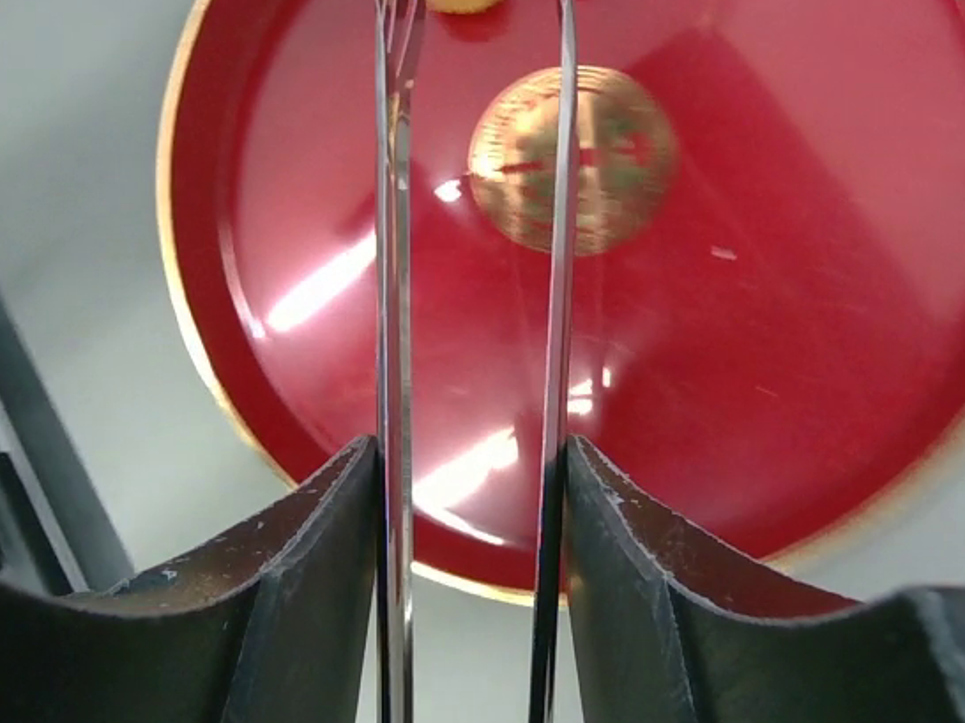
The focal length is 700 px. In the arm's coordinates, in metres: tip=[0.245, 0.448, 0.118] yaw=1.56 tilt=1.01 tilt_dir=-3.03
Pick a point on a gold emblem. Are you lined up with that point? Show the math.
Gold emblem: at (626, 140)
Spot straight below the gripper: (526, 448)
Offset right in the image ≈ 0.036 m
Offset up in the image ≈ 0.109 m
Image right, in the arm's axes = (cos(yaw), sin(yaw)) = (cos(1.56), sin(1.56)) = (0.011, 1.000)
Image up, in the arm's axes = (-sin(yaw), cos(yaw)) = (-1.000, 0.011)
Move = offset right * image right + offset up * image up = 0.036 * (0.011, 1.000) + 0.109 * (-1.000, 0.011) = (-0.109, 0.037) m
Goal = tip + move = (0.245, 0.448) + (-0.109, 0.037) = (0.136, 0.485) m
Distance to move = sqrt((-0.109)^2 + 0.037^2) = 0.115 m
Lined up (within 0.02 m)? 0.115 >= 0.02, so no
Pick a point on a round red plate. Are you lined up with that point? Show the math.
Round red plate: at (815, 297)
Spot straight below the gripper: (526, 448)
Offset right in the image ≈ 0.097 m
Offset up in the image ≈ 0.051 m
Image right, in the arm's axes = (cos(yaw), sin(yaw)) = (cos(1.56), sin(1.56)) = (0.011, 1.000)
Image up, in the arm's axes = (-sin(yaw), cos(yaw)) = (-1.000, 0.011)
Move = offset right * image right + offset up * image up = 0.097 * (0.011, 1.000) + 0.051 * (-1.000, 0.011) = (-0.050, 0.098) m
Goal = tip + move = (0.245, 0.448) + (-0.050, 0.098) = (0.195, 0.546) m
Distance to move = sqrt((-0.050)^2 + 0.098^2) = 0.110 m
Lined up (within 0.02 m)? 0.110 >= 0.02, so no
